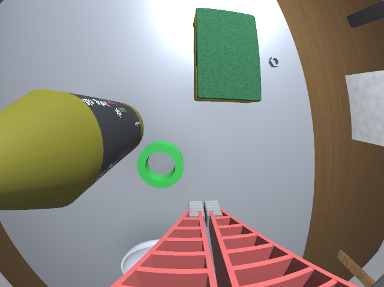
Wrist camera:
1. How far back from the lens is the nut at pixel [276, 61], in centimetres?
Maybe 18.1 cm.
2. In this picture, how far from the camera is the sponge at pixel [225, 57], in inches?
Looks like 5.8 in.
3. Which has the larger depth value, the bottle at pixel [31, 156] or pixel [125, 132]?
That would be pixel [125, 132].
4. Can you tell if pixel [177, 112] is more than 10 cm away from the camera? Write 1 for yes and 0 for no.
1
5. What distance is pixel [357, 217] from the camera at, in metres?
It's roughly 1.218 m from the lens.
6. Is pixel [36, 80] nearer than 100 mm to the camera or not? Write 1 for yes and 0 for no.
0
